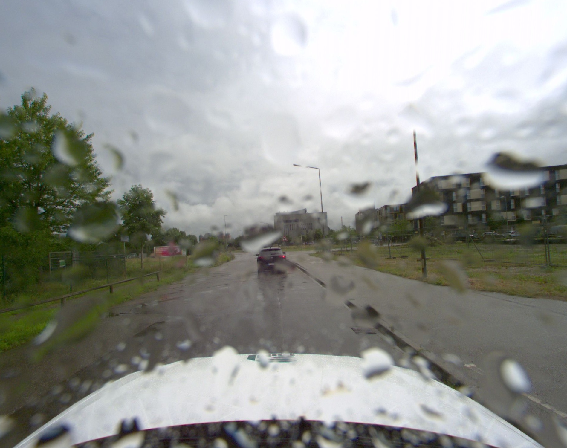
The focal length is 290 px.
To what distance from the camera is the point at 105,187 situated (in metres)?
14.1

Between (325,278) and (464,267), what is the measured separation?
613 centimetres

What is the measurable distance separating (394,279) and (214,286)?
729 centimetres

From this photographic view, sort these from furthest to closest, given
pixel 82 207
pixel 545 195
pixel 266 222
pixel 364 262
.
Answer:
1. pixel 545 195
2. pixel 266 222
3. pixel 364 262
4. pixel 82 207

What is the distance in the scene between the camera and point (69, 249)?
19.7 metres

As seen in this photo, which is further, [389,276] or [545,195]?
[545,195]

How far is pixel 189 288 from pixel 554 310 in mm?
11058

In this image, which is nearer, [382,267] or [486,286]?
[486,286]

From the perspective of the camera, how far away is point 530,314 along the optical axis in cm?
528

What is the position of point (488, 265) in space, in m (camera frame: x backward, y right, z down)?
(-13.08, 8.88, 1.82)

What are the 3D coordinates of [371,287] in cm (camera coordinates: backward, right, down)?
(-916, 273, 199)

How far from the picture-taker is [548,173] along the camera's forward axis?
73.6m

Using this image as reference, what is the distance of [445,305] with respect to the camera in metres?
6.17

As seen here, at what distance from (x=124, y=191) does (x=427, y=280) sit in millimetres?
21347

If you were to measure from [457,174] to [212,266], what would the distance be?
234ft

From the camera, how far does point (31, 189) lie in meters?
14.4

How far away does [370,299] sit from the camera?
24.5 feet

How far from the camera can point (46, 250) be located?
10.9 metres

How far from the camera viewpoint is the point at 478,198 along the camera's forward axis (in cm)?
7488

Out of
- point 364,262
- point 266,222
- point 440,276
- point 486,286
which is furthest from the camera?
point 266,222

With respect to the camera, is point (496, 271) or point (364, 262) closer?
point (496, 271)

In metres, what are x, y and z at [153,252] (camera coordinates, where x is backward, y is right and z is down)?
(-21.45, -9.95, 2.14)

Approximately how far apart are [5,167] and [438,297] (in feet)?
54.1
